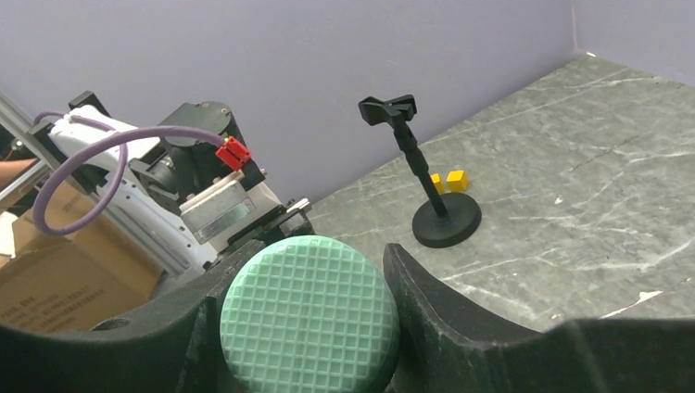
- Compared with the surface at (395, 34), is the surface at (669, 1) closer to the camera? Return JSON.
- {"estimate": true}
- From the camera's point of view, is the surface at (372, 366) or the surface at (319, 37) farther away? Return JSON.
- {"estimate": "surface at (319, 37)"}
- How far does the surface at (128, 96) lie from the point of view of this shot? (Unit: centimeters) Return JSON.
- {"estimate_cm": 74.2}
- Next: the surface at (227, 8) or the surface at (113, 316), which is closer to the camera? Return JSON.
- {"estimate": "surface at (227, 8)"}
